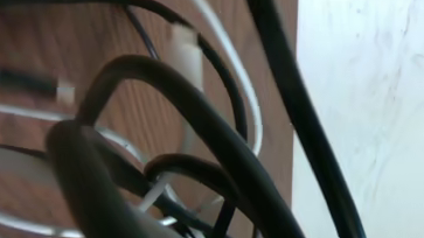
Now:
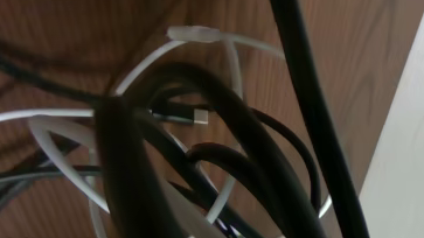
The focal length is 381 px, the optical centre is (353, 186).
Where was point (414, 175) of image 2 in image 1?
[338, 126]
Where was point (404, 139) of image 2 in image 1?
[319, 92]
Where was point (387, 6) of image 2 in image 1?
out of view
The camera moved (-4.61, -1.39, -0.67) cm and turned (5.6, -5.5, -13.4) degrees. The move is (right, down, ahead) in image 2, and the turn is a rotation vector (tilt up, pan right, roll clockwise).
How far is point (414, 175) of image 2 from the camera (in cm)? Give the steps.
Match in image 1: (338, 126)
Lens distortion: small
With the camera's turn undone = (338, 126) rotated by (-5.6, 5.5, 13.4) degrees = (384, 166)
Parallax in x = 384 - 414 = -30 px
Pixels from centre = 384 - 353 = 31 px
Depth = (focal length * move right - pixels from centre * move ahead) / parallax = (381 * (-4.61) - 31 * (-0.67)) / (-30) = (-1756.41 - (-20.77)) / (-30) = -1735.64 / (-30) = 57.9 cm
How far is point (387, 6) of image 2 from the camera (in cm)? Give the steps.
Match in image 1: out of view, so can't triangulate
Depth ≈ 37.1 cm
